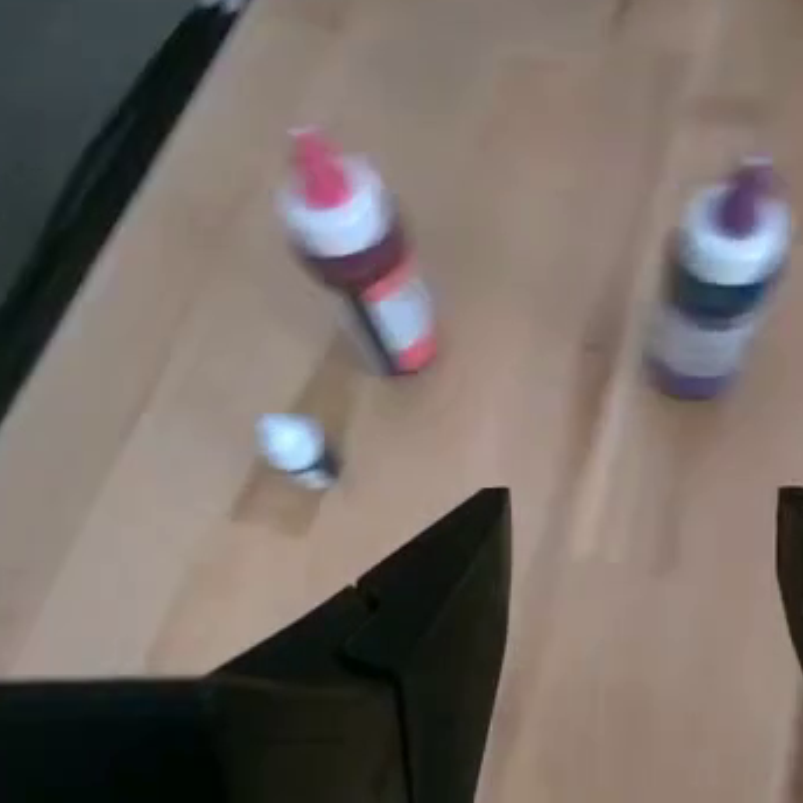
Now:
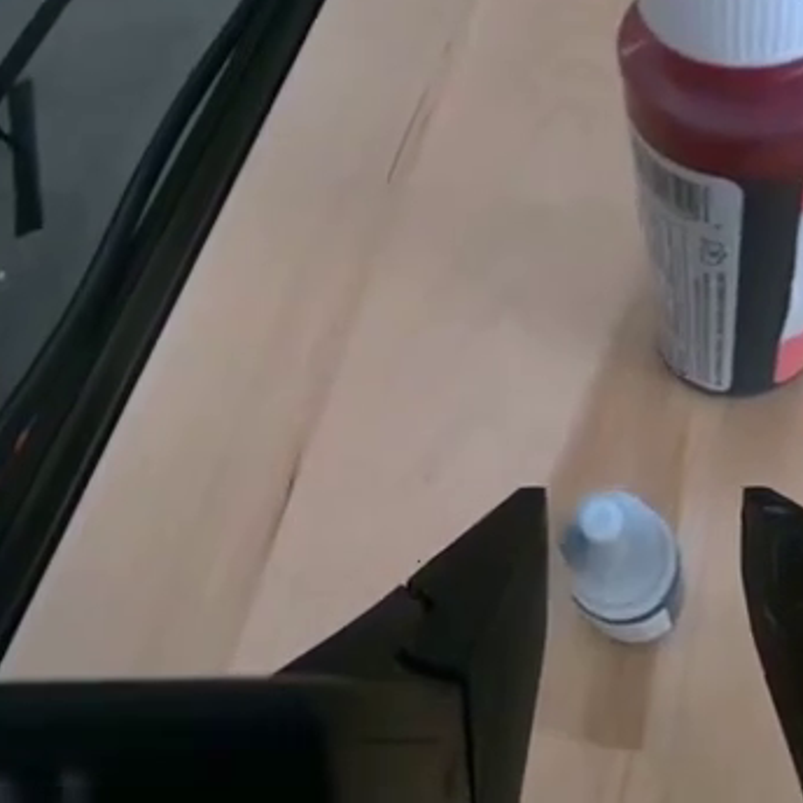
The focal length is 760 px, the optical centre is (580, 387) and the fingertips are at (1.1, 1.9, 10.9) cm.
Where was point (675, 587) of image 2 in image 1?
[331, 461]
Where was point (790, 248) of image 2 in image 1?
[376, 316]
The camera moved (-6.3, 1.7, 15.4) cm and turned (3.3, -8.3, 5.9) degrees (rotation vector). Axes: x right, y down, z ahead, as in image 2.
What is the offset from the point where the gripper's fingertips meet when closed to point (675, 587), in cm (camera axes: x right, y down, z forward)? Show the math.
Match in image 1: (331, 461)
Lens distortion: small
Without the rotation = (331, 461) rotated by (-3.3, 8.3, -5.9) degrees = (457, 521)
Disparity in x = 457 − 675 = -218 px
Pixels from centre = 457 − 580 = -123 px
Depth = (focal length × move right − pixels from centre × move ahead) ÷ disparity = (760 × (-6.3) − (-123) × 15.4) ÷ (-218) = (-4788 − (-1894.2)) ÷ (-218) = -2893.8 ÷ (-218) = 13.3 cm
Right of the camera = (x − centre x) × depth ÷ focal length = (675 − 580) × 13.3 ÷ 760 = 1.7 cm
Down from the camera = (y − centre y) × depth ÷ focal length = (587 − 387) × 13.3 ÷ 760 = 3.5 cm
Offset = (right, down, depth) − fingertips = (1.7, 3.5, 13.3) − (1.1, 1.9, 10.9) = (0.6, 1.6, 2.4) cm
Would closing now pinch that exact spot? no
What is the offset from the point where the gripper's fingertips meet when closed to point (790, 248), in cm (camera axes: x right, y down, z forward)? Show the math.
Match in image 1: (376, 316)
Lens distortion: small
Without the rotation = (376, 316) rotated by (-3.3, 8.3, -5.9) degrees = (487, 376)
Disparity in x = 487 − 790 = -303 px
Pixels from centre = 487 − 580 = -93 px
Depth = (focal length × move right − pixels from centre × move ahead) ÷ disparity = (760 × (-6.3) − (-93) × 15.4) ÷ (-303) = (-4788 − (-1432.2)) ÷ (-303) = -3355.8 ÷ (-303) = 11.1 cm
Right of the camera = (x − centre x) × depth ÷ focal length = (790 − 580) × 11.1 ÷ 760 = 3.1 cm
Down from the camera = (y − centre y) × depth ÷ focal length = (248 − 387) × 11.1 ÷ 760 = -2.0 cm
Offset = (right, down, depth) − fingertips = (3.1, -2.0, 11.1) − (1.1, 1.9, 10.9) = (2.0, -3.9, 0.2) cm
Would closing now pinch that exact spot? no
